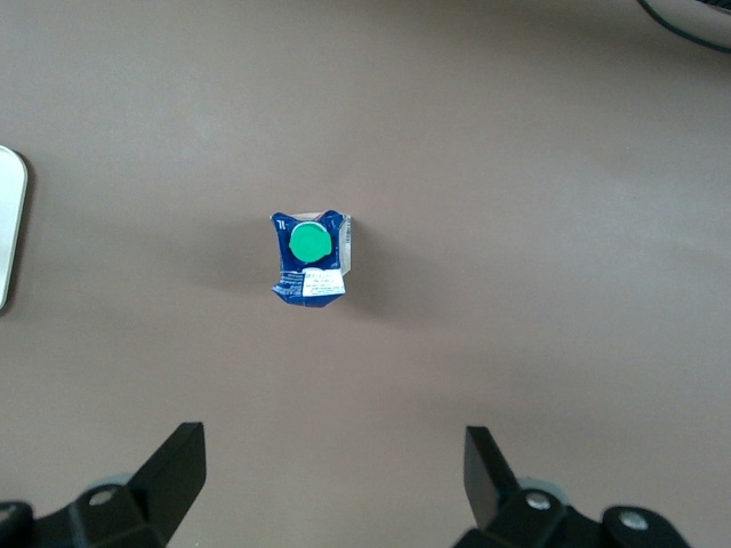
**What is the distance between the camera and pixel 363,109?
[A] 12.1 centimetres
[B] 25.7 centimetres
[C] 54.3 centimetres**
[C] 54.3 centimetres

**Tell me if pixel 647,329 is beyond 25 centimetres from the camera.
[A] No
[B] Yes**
[B] Yes

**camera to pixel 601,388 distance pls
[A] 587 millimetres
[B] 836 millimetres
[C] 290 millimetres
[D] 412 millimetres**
[A] 587 millimetres

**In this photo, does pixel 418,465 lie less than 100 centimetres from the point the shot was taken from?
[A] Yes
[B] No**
[A] Yes

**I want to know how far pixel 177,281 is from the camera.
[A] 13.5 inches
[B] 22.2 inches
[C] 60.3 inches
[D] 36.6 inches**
[B] 22.2 inches

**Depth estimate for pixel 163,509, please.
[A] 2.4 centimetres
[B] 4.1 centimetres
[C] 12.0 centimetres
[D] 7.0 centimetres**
[C] 12.0 centimetres

